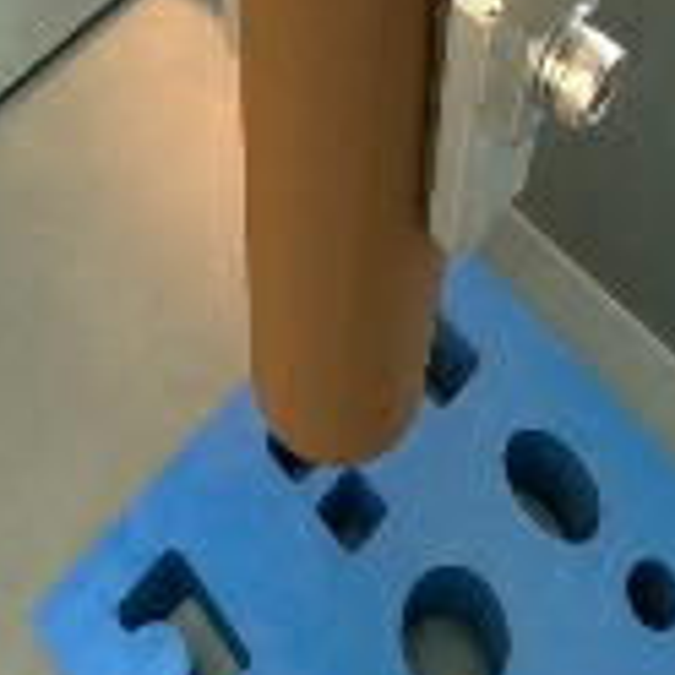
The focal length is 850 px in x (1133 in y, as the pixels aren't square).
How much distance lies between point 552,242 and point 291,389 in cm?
33.3

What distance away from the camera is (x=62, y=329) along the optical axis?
0.45 metres

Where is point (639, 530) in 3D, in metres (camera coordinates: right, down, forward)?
(0.124, 0.059, 0.355)

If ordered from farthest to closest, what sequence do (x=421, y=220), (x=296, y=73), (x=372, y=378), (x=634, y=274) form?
1. (x=634, y=274)
2. (x=372, y=378)
3. (x=421, y=220)
4. (x=296, y=73)

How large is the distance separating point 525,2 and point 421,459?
274 mm

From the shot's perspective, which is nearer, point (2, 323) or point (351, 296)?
point (351, 296)

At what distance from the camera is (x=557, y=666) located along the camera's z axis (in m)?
0.33

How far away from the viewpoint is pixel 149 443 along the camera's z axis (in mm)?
422

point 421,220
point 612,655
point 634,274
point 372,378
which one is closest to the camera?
point 421,220

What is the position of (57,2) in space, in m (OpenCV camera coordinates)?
(-0.176, -0.158, 0.521)

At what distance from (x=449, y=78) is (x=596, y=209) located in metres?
0.35

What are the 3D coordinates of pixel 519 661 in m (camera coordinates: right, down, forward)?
(0.070, 0.093, 0.333)

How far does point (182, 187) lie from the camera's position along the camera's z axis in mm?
485

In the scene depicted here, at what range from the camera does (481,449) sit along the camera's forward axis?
368 mm

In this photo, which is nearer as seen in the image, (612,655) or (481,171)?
(481,171)

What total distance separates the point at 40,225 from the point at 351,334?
1.199ft

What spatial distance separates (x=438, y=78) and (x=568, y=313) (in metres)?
0.36

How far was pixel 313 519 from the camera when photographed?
35.4cm

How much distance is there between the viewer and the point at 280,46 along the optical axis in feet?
0.38

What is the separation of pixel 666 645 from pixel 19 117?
40.9 cm

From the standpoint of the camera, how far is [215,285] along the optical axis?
1.505ft

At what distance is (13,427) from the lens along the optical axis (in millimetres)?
424

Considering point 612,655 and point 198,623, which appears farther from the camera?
point 198,623
